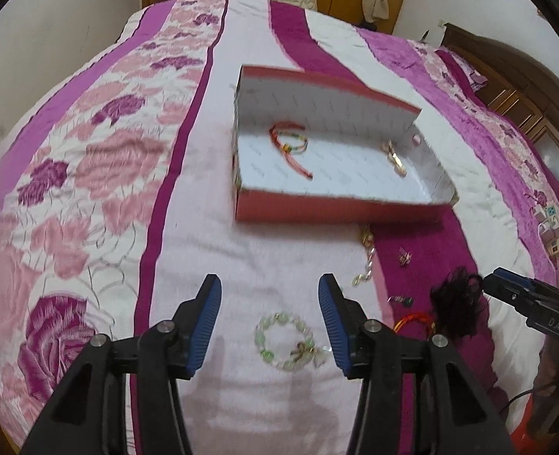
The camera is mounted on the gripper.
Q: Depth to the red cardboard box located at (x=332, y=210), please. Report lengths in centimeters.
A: 20.4cm.
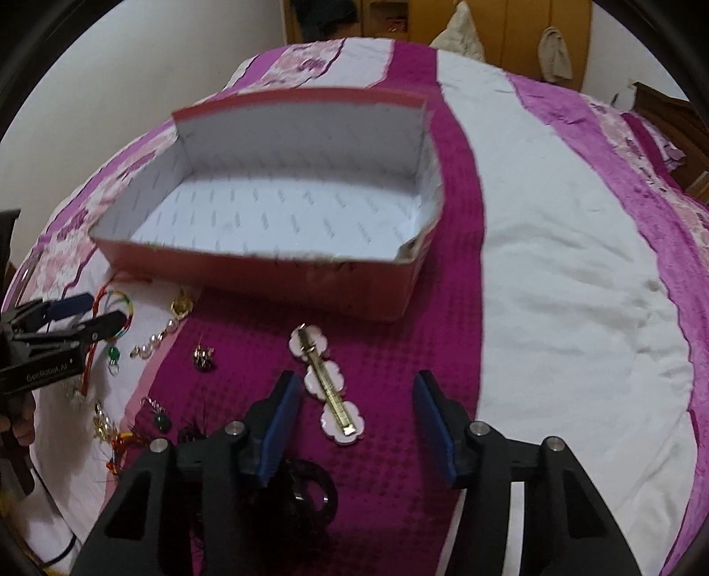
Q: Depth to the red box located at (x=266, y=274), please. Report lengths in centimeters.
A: 12.9cm.
